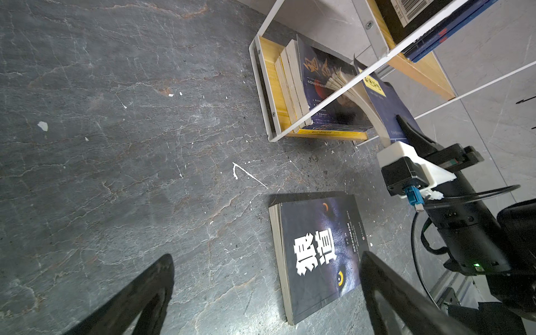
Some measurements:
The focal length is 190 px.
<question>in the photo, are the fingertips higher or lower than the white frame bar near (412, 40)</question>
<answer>lower</answer>
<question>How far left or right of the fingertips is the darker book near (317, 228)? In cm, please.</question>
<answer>8.2 cm to the right</answer>
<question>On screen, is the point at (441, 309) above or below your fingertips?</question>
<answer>below</answer>
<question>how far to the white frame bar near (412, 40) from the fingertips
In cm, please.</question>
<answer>21.9 cm</answer>
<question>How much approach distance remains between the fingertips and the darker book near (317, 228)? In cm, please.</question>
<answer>16.4 cm</answer>
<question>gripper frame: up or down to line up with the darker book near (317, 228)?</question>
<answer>down</answer>
